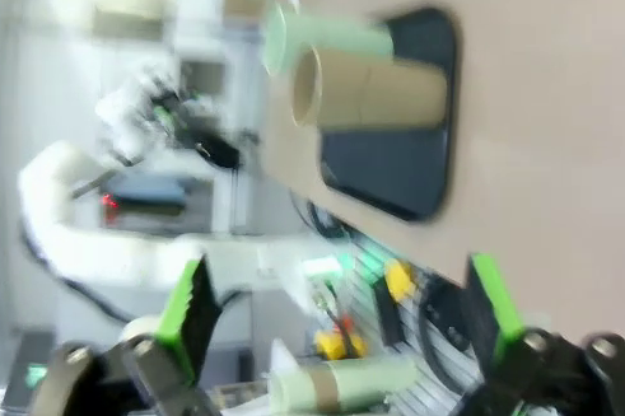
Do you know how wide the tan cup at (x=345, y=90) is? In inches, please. The tan cup at (x=345, y=90) measures 2.8 in across.
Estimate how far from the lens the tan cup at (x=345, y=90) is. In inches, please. The distance between the lens and the tan cup at (x=345, y=90) is 16.9 in.
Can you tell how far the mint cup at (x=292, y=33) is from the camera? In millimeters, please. From where the picture was taken, the mint cup at (x=292, y=33) is about 534 mm away.
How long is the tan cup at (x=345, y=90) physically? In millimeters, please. The actual length of the tan cup at (x=345, y=90) is close to 165 mm.
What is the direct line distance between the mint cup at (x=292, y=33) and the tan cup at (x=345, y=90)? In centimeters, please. The distance from the mint cup at (x=292, y=33) to the tan cup at (x=345, y=90) is 14.4 cm.
